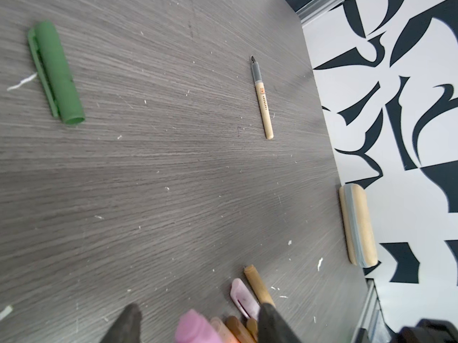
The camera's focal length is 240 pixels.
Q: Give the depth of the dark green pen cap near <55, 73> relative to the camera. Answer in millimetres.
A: approx. 141 millimetres
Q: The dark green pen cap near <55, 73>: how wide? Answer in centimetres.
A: approx. 1.8 centimetres
